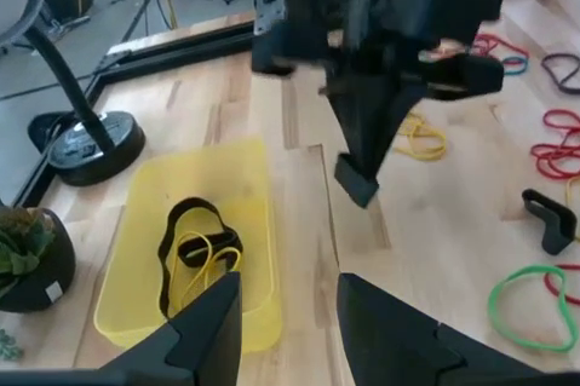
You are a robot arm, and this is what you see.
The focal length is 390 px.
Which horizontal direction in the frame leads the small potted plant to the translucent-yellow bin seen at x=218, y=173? Right.
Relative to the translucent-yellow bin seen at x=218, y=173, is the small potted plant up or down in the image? Down.
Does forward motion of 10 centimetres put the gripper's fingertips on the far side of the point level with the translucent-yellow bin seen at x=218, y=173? No.
